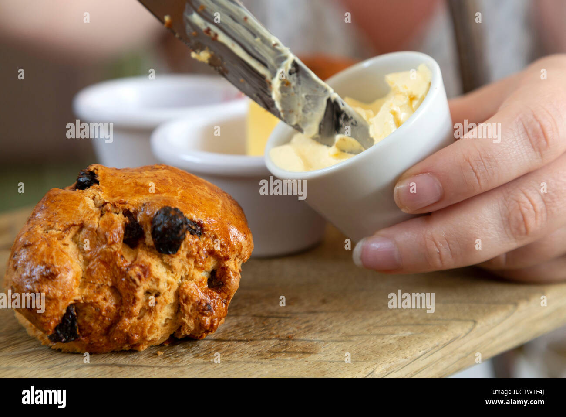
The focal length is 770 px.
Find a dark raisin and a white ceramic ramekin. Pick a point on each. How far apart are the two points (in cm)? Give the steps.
Dark raisin: at (169, 230), depth: about 21.0 cm
White ceramic ramekin: at (380, 162), depth: about 22.8 cm
Gap in the image plane: about 6.3 cm
Depth gap = 22.8 - 21.0 = 1.8 cm
Straight-line distance = sqrt(gap in the image plane^2 + depth gap^2) = sqrt(6.3^2 + 1.8^2) = 6.6 cm
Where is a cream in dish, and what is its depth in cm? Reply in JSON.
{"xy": [371, 113], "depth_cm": 25.4}
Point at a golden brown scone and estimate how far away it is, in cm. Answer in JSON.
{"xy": [128, 260], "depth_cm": 21.3}
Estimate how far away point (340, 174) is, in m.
0.228
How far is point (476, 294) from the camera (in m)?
0.259
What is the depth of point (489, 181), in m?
0.235
